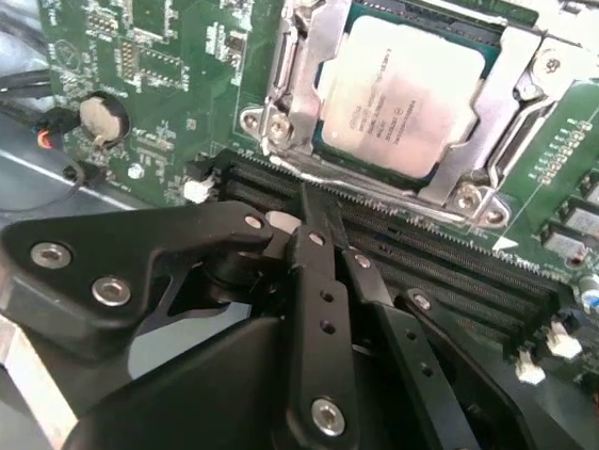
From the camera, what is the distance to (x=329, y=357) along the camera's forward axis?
0.244 ft

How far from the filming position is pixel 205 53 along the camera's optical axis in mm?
153

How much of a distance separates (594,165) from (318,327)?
0.353ft

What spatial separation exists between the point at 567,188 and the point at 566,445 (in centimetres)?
8.4

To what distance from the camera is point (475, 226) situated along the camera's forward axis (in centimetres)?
15.7

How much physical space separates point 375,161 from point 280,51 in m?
0.048

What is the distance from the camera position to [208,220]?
0.104 meters

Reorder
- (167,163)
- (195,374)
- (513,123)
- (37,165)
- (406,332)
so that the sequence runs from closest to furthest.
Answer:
1. (195,374)
2. (406,332)
3. (513,123)
4. (167,163)
5. (37,165)

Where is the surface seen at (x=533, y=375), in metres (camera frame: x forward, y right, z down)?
(0.166, 0.091, 0.059)

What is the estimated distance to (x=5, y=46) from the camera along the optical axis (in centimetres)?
20.3

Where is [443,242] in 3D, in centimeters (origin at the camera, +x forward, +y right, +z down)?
(16.5, 5.6, 0.7)

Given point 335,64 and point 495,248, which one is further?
point 495,248

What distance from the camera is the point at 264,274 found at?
11.6 cm

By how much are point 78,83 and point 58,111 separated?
19 millimetres

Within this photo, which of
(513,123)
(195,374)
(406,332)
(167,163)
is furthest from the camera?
(167,163)

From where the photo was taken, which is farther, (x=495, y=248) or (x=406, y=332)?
(x=495, y=248)

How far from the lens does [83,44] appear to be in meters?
0.168

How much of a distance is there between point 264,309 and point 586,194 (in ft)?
0.341

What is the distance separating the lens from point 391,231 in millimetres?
167

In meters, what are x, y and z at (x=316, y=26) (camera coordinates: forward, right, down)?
(0.128, 0.005, -0.060)

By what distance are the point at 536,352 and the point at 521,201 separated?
6.1 cm

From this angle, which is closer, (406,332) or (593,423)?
(406,332)

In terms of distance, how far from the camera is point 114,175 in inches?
8.14
